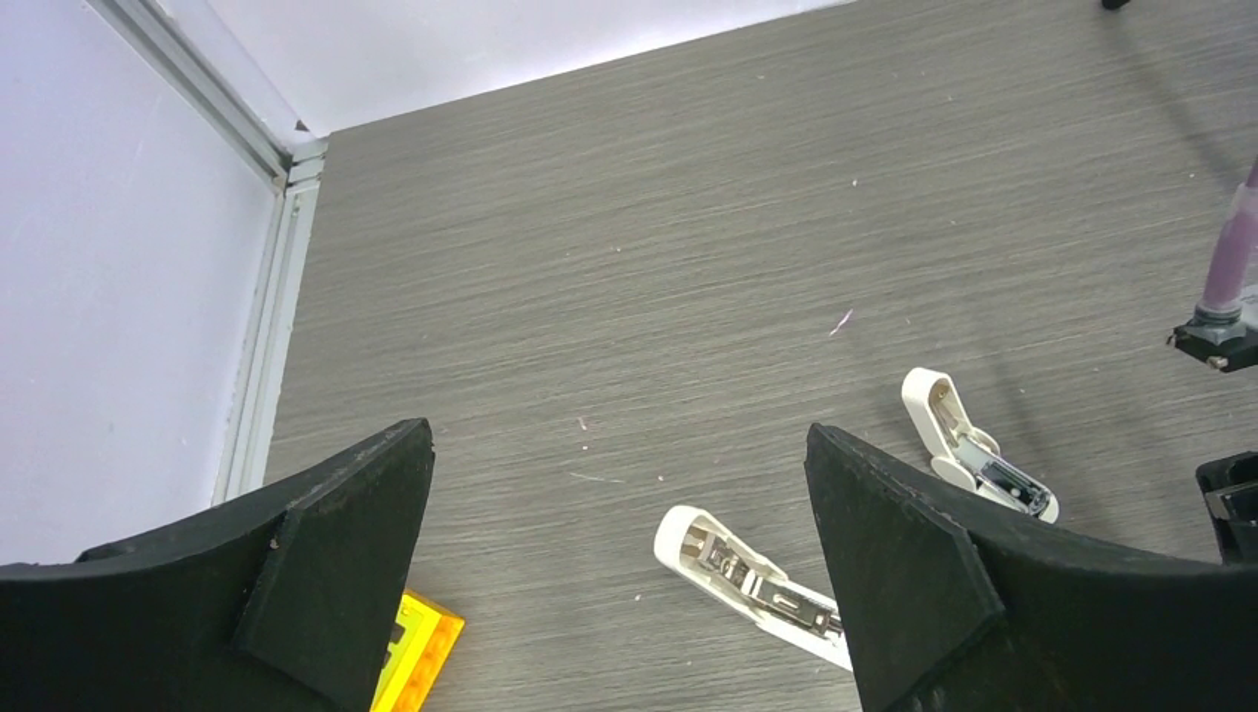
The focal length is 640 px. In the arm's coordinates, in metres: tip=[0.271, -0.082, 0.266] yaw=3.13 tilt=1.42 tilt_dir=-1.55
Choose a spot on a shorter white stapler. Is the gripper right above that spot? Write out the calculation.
Shorter white stapler: pixel (967, 463)
Spot straight below the gripper: (690, 582)
Offset right in the image ≈ 0.150 m
Offset up in the image ≈ 0.071 m
Image right, in the arm's axes = (cos(yaw), sin(yaw)) = (cos(3.13), sin(3.13)) = (-1.000, 0.012)
Image up, in the arm's axes = (-sin(yaw), cos(yaw)) = (-0.012, -1.000)
Move = offset right × image right + offset up × image up = 0.150 × (-1.000, 0.012) + 0.071 × (-0.012, -1.000) = (-0.151, -0.069) m
Goal = tip + move = (0.271, -0.082) + (-0.151, -0.069) = (0.120, -0.151) m
Distance to move = √((-0.151)² + (-0.069)²) = 0.166 m
Lined up (within 0.02 m)? 0.166 ≥ 0.02, so no
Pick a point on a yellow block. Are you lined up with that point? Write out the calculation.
Yellow block: pixel (426, 626)
Spot straight below the gripper: (690, 582)
Offset right in the image ≈ -0.156 m
Offset up in the image ≈ -0.006 m
Image right, in the arm's axes = (cos(yaw), sin(yaw)) = (cos(3.13), sin(3.13)) = (-1.000, 0.012)
Image up, in the arm's axes = (-sin(yaw), cos(yaw)) = (-0.012, -1.000)
Move = offset right × image right + offset up × image up = -0.156 × (-1.000, 0.012) + (-0.006) × (-0.012, -1.000) = (0.156, 0.004) m
Goal = tip + move = (0.271, -0.082) + (0.156, 0.004) = (0.427, -0.078) m
Distance to move = √(0.156² + 0.004²) = 0.156 m
Lined up (within 0.02 m)? 0.156 ≥ 0.02, so no
